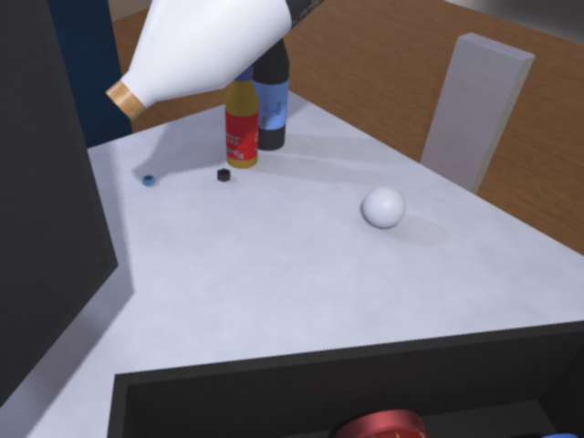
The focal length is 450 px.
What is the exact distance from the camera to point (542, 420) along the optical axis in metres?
0.425

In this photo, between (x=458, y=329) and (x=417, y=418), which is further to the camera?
(x=458, y=329)

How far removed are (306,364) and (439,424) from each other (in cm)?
17.7

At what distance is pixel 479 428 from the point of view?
415 millimetres

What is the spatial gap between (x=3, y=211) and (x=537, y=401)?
0.474m

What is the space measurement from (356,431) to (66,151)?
10.92 inches

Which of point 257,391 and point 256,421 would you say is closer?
point 257,391

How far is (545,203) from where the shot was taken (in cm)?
226.4

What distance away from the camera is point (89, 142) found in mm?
2021

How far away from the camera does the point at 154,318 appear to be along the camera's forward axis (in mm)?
484

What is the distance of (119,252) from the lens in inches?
21.76

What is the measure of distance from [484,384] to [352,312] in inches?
6.12

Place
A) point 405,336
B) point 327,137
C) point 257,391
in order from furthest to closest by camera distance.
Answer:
point 327,137 → point 405,336 → point 257,391

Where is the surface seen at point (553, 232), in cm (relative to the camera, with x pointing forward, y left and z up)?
(210.3, -121.2, -6.1)

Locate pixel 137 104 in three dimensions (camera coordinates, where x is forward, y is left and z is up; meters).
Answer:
(0.373, 0.127, 0.094)

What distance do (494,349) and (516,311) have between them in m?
0.197

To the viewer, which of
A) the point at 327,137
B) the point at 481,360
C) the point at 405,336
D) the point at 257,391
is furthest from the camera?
the point at 327,137

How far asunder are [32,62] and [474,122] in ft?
6.469

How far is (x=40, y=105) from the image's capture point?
0.236 m

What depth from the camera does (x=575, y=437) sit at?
348 millimetres

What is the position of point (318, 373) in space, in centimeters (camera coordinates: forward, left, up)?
(33.5, -1.9, -11.4)

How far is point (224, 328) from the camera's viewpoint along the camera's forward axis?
481 mm
